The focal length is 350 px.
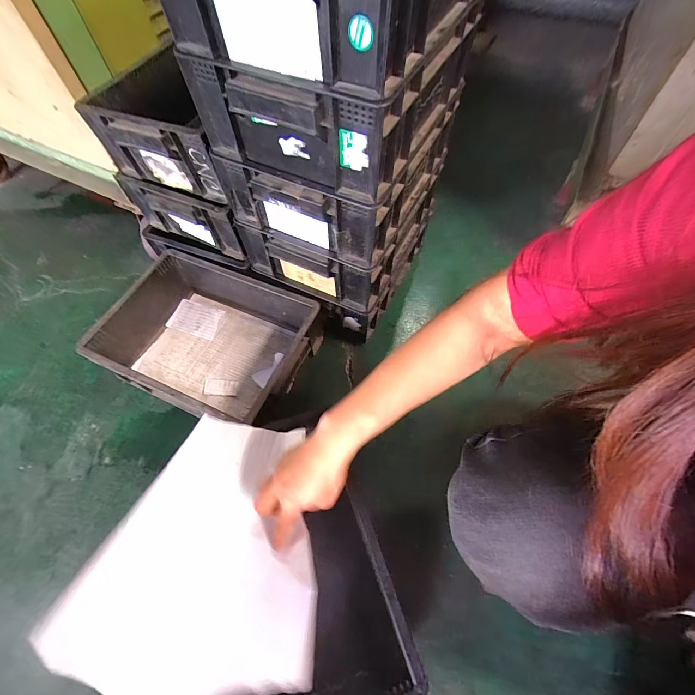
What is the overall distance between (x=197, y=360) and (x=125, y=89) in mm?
448

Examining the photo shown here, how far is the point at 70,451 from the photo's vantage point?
24.10 inches

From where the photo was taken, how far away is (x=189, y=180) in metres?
0.55

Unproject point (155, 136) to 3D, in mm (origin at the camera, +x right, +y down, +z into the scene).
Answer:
(-264, -290, 484)

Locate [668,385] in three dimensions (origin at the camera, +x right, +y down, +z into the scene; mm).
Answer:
(165, 20, 178)

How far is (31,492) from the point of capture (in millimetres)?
579

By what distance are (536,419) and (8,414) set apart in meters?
0.87

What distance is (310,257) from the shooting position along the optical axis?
533 mm

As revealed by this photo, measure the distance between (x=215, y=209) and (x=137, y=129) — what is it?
13.7 cm

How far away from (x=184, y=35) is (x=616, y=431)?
50.5cm

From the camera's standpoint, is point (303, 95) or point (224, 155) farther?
point (224, 155)

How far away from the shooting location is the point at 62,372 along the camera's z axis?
68.8cm

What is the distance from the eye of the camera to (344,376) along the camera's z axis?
2.201ft

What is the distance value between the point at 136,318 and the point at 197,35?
51.2 cm

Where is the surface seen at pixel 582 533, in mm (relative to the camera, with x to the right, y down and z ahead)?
(137, 108, 201)

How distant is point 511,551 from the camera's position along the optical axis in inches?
8.48

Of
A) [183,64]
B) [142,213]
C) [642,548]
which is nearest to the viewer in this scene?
[642,548]

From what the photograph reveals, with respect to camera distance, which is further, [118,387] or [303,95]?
[118,387]

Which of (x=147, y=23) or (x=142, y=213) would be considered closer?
(x=147, y=23)

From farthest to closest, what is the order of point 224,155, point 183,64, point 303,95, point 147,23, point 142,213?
point 142,213
point 147,23
point 224,155
point 183,64
point 303,95

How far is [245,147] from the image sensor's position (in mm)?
434

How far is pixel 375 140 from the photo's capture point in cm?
34.9

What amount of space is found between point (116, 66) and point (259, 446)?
75.0cm
